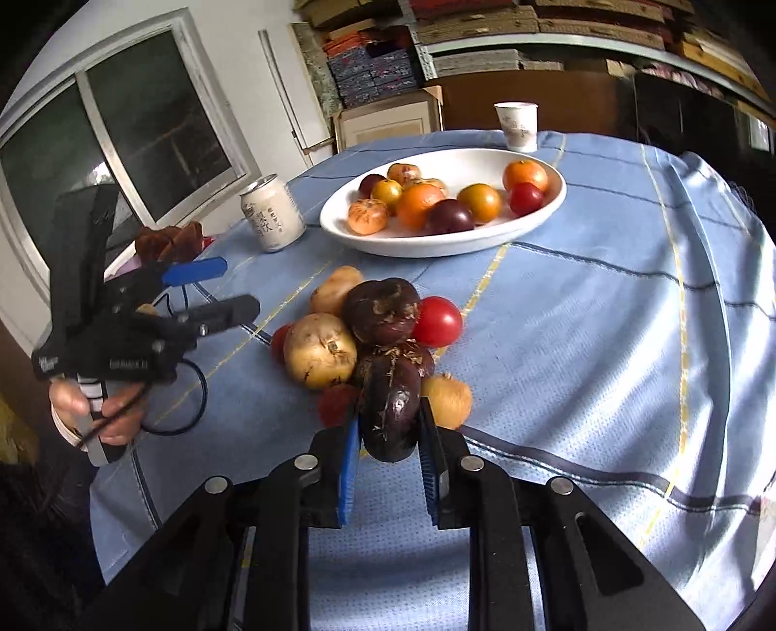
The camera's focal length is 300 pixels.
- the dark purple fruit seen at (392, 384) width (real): 0.021 m
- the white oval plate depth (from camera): 0.349 m
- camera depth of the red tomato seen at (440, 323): 0.167 m
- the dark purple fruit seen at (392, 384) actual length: 0.041 m
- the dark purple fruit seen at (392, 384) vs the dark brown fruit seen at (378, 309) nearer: the dark purple fruit
